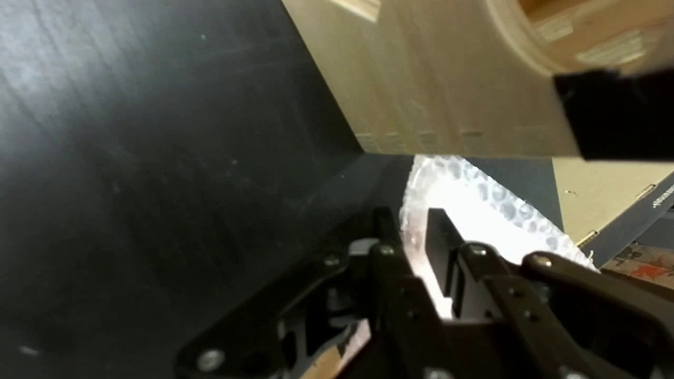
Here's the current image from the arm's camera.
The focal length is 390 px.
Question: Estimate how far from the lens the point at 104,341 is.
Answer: That's 0.130 meters.

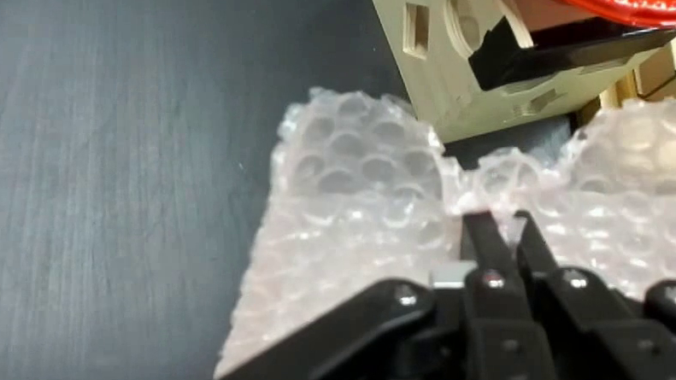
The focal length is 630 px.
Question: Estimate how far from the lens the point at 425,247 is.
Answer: That's 0.176 meters.

